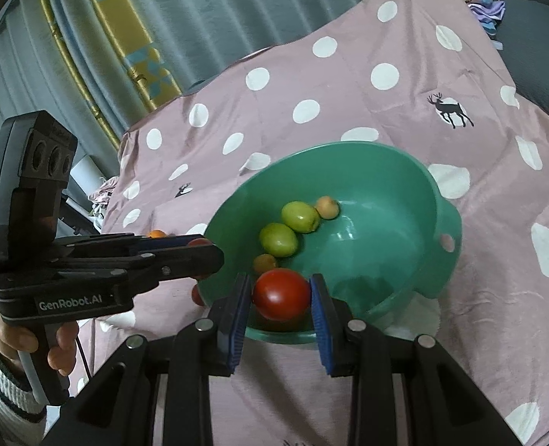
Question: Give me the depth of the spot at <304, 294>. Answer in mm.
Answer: 107

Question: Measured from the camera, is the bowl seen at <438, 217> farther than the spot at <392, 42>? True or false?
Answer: false

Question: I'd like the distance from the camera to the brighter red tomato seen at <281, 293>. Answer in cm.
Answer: 10.5

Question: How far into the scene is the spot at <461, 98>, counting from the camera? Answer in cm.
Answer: 29.3

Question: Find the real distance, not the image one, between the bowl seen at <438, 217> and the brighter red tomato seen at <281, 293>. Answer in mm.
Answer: 103

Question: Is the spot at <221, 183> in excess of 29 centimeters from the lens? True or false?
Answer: true

